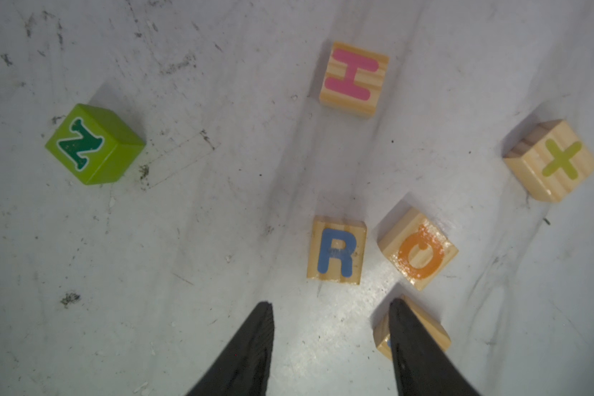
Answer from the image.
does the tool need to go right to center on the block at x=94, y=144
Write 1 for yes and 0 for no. 0
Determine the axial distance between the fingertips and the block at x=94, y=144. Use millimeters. approx. 55 mm
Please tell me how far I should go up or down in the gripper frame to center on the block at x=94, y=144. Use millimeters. up 46 mm
